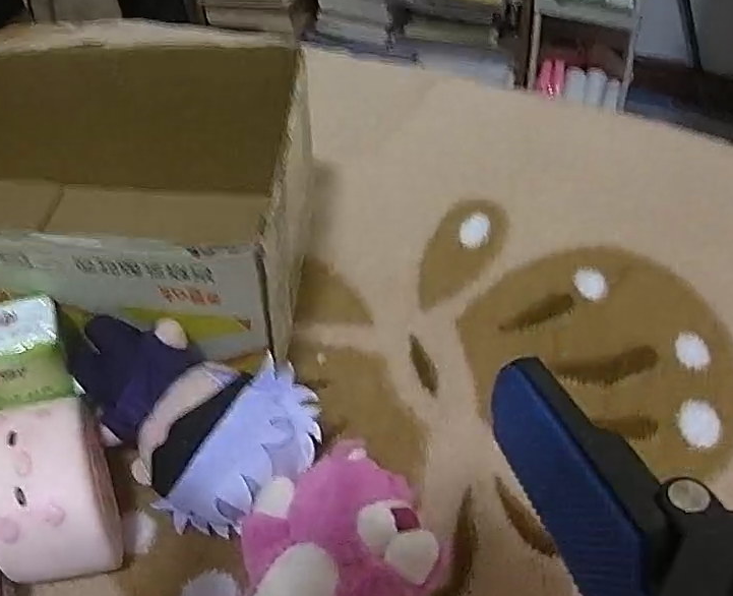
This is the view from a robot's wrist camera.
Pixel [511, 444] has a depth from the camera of 108 mm.
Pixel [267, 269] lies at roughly 228 mm from the camera.
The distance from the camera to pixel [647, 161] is 435 mm.
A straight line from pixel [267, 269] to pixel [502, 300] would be 158 mm long.
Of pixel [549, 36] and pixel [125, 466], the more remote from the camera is pixel [549, 36].
